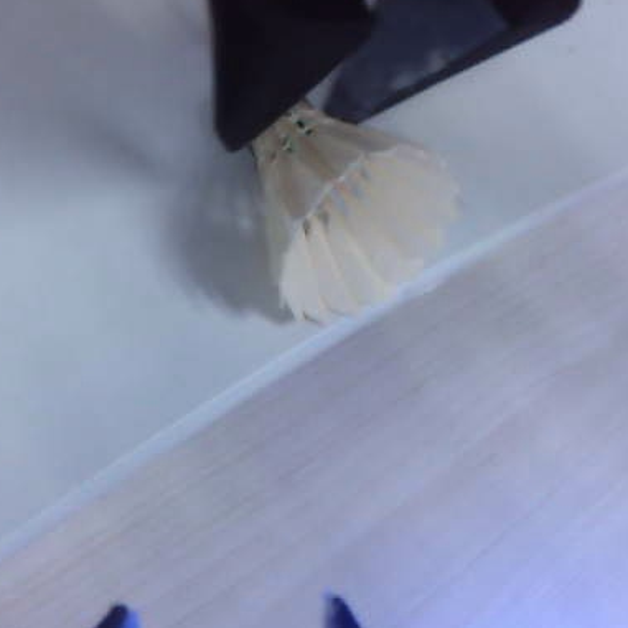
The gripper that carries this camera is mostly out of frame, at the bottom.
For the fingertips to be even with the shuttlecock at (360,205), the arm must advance 18.9 centimetres.
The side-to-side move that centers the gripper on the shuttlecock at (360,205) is 2.7 centimetres to the right.
